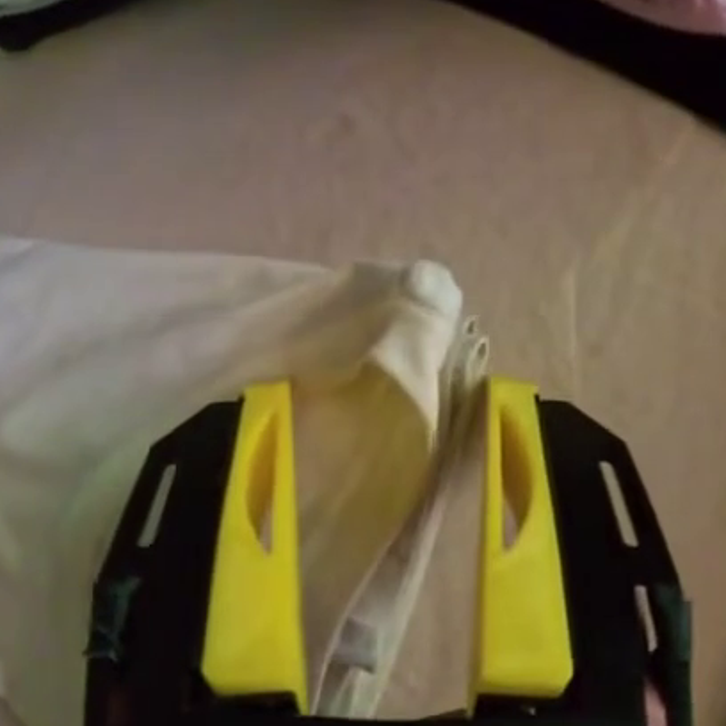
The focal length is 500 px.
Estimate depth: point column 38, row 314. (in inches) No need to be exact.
About 9 inches from the camera.
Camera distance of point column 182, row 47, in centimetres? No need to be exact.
About 27 centimetres.
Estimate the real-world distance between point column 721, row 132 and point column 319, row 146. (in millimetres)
The distance is about 172 millimetres.
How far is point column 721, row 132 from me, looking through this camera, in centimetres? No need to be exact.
About 16 centimetres.
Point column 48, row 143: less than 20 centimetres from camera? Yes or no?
No.
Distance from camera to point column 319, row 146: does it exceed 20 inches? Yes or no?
No.
